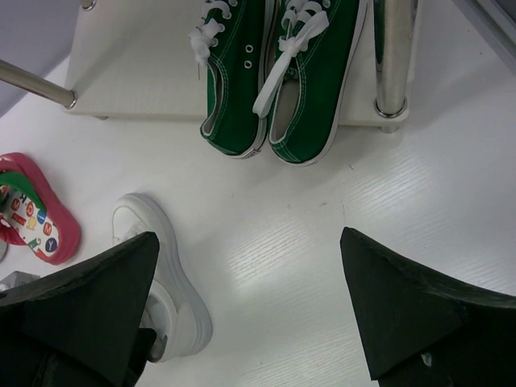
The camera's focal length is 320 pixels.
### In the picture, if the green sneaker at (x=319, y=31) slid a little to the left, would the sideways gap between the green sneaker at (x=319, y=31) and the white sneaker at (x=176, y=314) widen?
no

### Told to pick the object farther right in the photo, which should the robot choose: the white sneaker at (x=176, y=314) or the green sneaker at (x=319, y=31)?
the green sneaker

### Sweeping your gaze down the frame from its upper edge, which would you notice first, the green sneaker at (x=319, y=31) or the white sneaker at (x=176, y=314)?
the green sneaker

